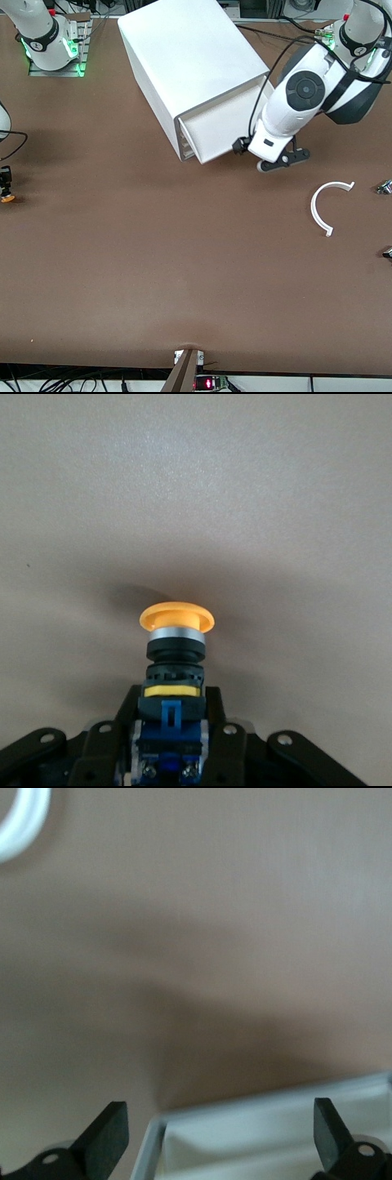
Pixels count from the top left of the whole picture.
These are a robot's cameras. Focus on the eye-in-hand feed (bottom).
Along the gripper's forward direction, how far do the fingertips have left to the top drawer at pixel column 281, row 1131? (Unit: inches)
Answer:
6.7 in
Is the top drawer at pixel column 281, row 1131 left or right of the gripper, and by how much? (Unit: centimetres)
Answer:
Right 5.2 cm
